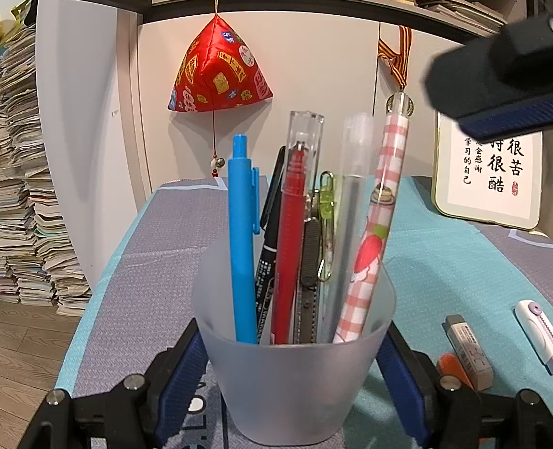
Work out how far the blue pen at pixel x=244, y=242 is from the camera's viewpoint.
11.7 centimeters
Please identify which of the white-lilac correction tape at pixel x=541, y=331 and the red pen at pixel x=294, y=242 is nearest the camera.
the red pen
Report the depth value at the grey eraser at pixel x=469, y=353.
15.3 centimeters
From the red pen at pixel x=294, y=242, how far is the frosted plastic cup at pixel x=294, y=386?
5.2 centimeters
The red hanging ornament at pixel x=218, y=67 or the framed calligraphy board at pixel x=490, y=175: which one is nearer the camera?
the framed calligraphy board
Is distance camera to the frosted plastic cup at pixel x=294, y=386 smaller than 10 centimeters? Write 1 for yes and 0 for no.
1
